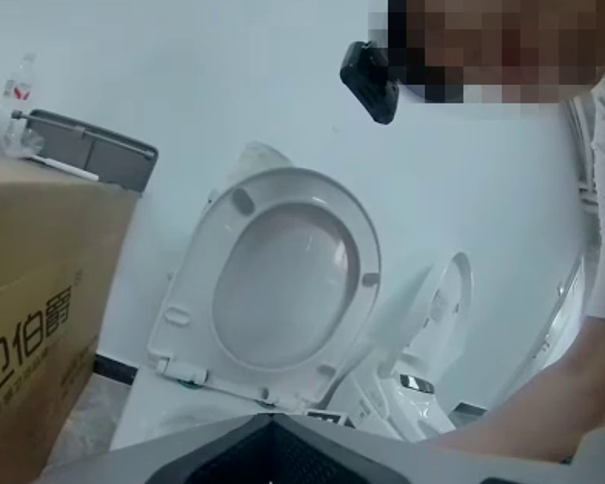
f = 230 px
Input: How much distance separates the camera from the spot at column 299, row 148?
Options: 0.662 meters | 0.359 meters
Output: 0.662 meters
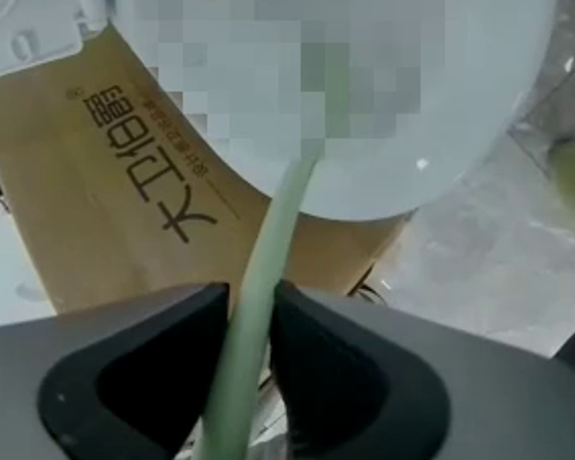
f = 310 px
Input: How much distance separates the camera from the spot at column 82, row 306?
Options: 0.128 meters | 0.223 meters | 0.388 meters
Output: 0.388 meters
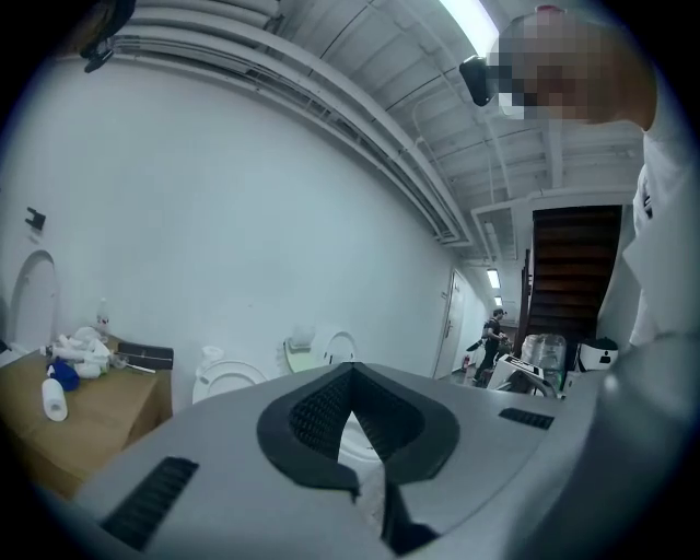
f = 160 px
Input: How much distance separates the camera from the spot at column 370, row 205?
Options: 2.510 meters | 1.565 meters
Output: 1.565 meters
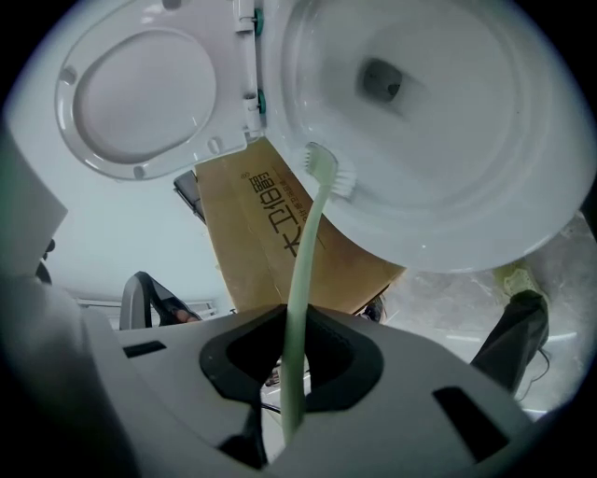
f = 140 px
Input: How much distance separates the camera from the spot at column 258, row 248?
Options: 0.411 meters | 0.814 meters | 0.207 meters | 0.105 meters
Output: 0.411 meters
